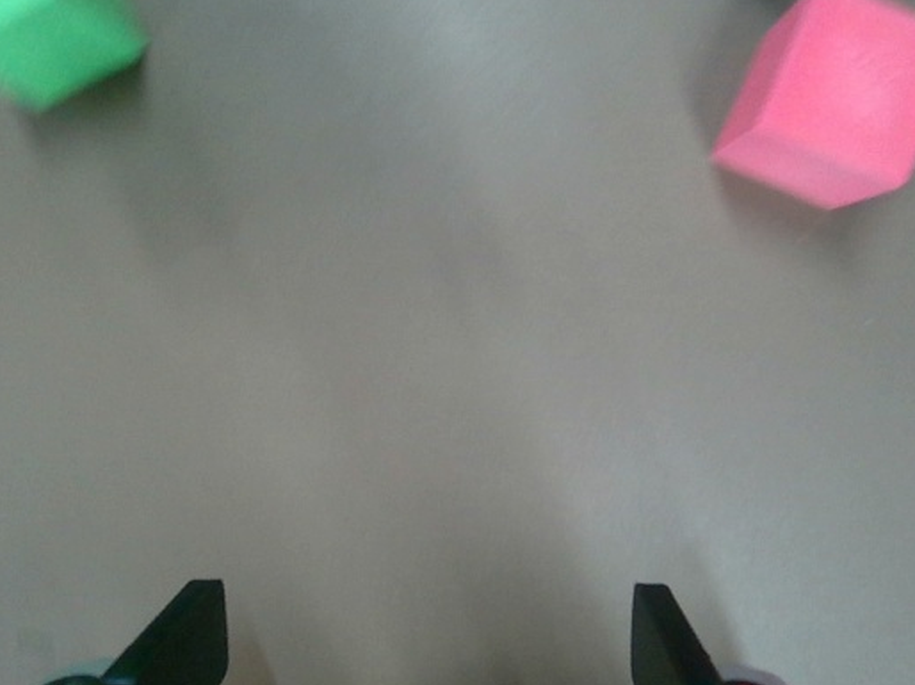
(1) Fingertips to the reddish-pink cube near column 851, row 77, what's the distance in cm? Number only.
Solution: 24.7
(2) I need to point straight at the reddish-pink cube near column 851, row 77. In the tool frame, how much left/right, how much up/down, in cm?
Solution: right: 15.3 and up: 16.1
